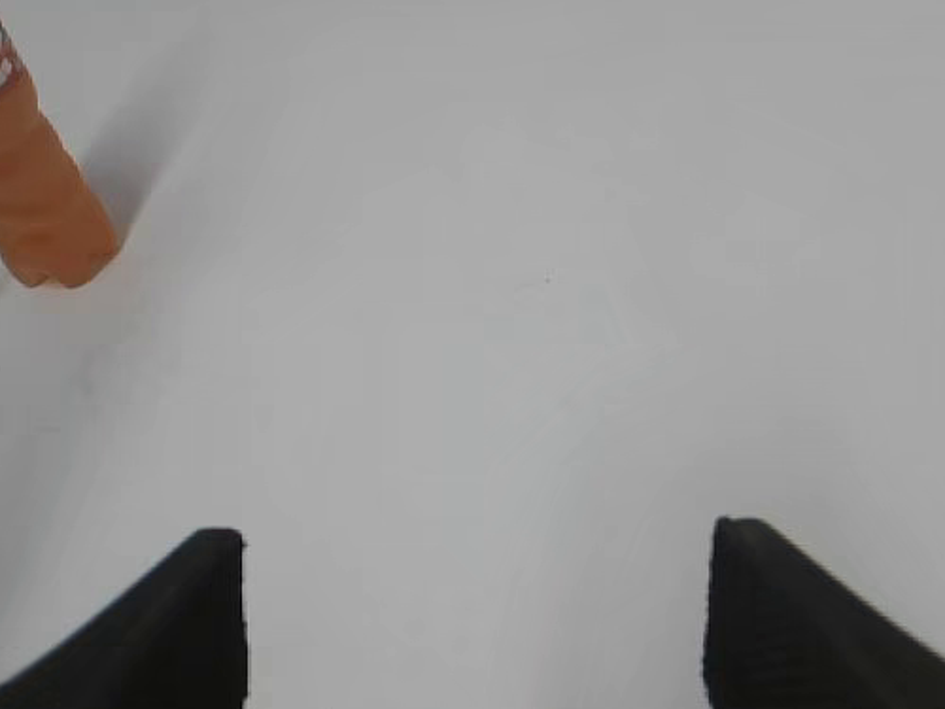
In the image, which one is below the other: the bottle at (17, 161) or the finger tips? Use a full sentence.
In the image, the finger tips are below the bottle at (17, 161).

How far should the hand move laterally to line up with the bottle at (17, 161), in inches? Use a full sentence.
The lateral shift required before the jaws line up with the bottle at (17, 161) is 7.2 inches to the left.

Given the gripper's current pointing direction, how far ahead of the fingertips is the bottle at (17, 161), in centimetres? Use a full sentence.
The along-axis distance from the fingertips to the bottle at (17, 161) works out to 29.3 centimetres.

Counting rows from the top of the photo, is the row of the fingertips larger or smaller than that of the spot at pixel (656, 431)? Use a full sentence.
The row number is larger for the fingertips.

